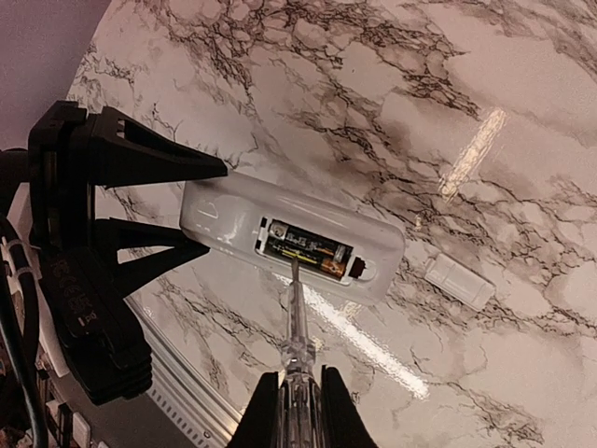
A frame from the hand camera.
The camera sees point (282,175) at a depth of 11.0 in.
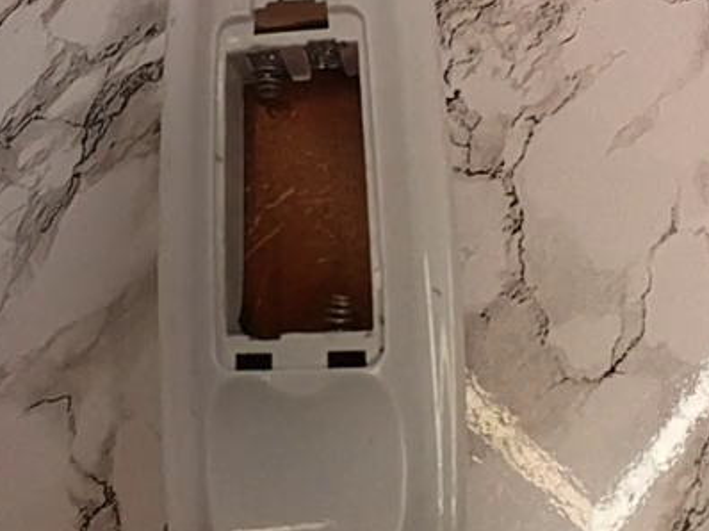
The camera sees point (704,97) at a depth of 6.3 in.
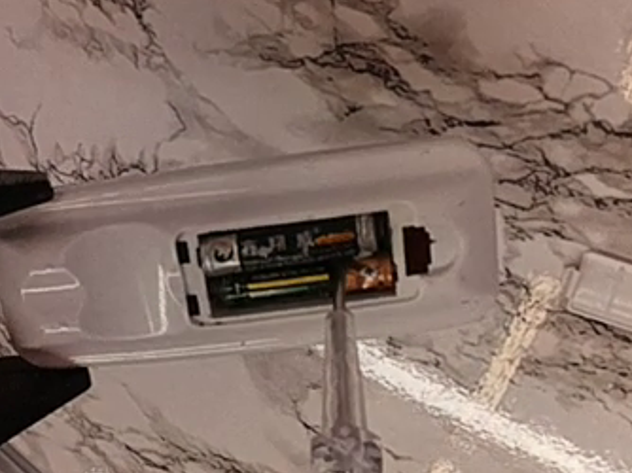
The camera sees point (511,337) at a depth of 9.7 in.
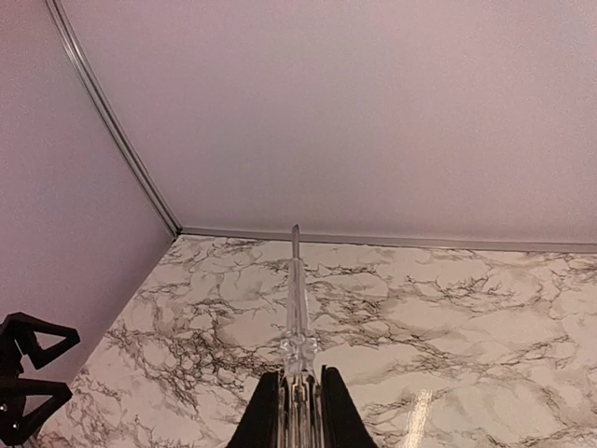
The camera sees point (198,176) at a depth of 30.5 in.
